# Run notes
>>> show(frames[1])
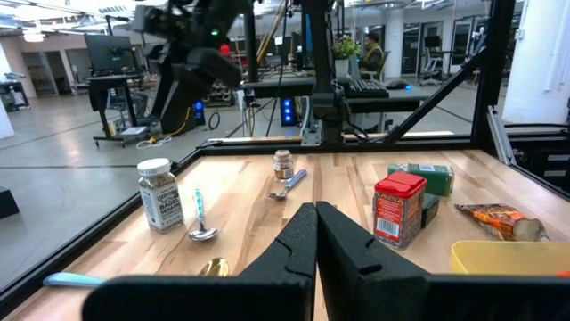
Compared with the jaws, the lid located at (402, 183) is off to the right.
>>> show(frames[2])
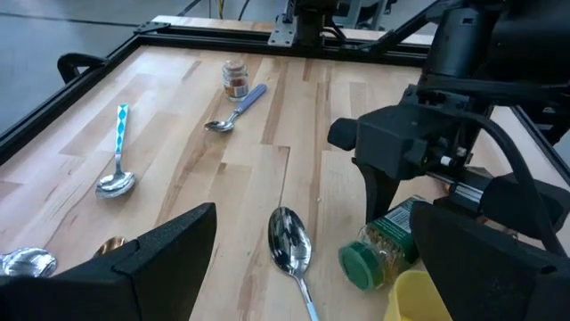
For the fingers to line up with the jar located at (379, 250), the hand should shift 2.7 in to the right.
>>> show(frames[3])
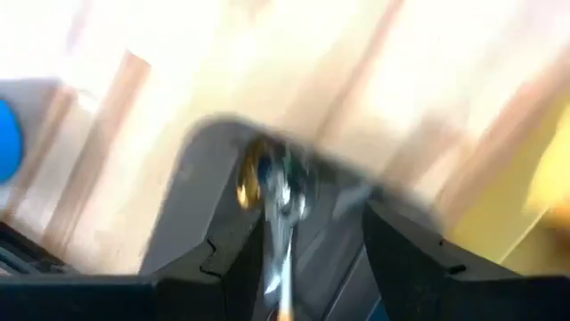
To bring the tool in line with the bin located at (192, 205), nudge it left.
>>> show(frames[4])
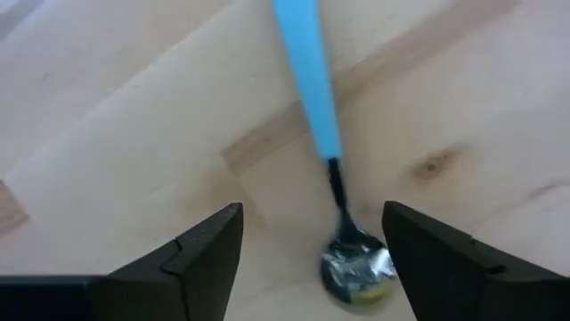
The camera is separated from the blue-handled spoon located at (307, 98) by 4.0 in.
